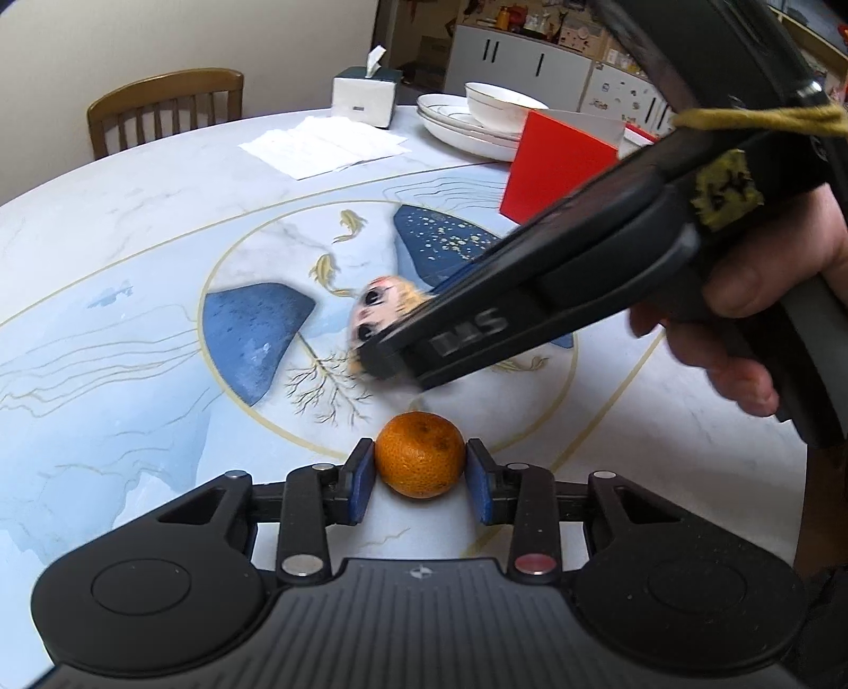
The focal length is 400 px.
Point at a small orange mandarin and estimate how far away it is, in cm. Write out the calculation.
Position in the image: (420, 455)
Edges: (420, 412), (420, 500)
Apparent span = 500 - 412 = 88 px
True span: about 3.3 cm
Depth = focal length * true span / apparent span = 400 * 3.3 / 88 = 15.0 cm
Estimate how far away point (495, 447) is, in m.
0.188
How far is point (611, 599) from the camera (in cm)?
4.7
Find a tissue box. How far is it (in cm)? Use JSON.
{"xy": [365, 95], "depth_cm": 45.7}
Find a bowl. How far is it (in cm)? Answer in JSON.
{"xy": [502, 108], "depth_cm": 41.1}
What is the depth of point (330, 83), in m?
1.089
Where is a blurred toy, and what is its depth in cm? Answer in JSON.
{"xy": [379, 309], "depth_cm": 18.5}
